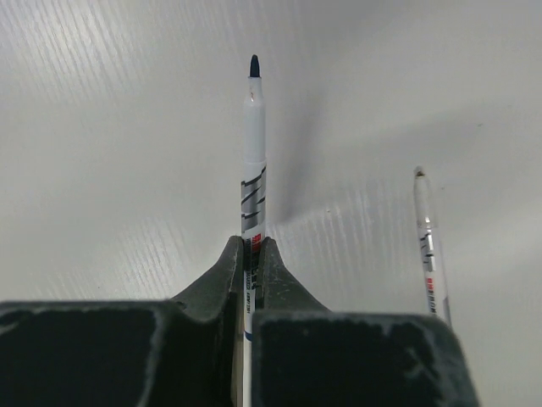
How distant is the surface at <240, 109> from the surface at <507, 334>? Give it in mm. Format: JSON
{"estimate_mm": 220}

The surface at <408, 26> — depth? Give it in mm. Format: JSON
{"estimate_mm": 154}

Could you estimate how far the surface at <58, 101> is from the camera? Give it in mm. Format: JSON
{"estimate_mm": 156}

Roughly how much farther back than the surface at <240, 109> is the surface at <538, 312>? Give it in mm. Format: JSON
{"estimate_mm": 48}

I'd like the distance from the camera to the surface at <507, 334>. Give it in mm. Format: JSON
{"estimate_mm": 214}

